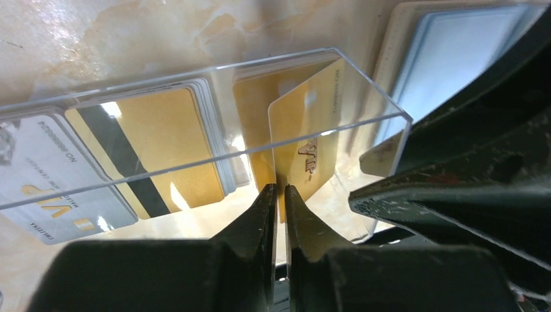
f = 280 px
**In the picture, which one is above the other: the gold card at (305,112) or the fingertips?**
In the picture, the gold card at (305,112) is above the fingertips.

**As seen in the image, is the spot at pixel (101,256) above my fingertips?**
No.

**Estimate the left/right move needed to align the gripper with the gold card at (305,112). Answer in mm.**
For the gold card at (305,112): 12 millimeters right.

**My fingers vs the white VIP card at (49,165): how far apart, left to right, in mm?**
Something like 116 millimeters left.

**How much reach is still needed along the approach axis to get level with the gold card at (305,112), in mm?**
22 millimeters more.

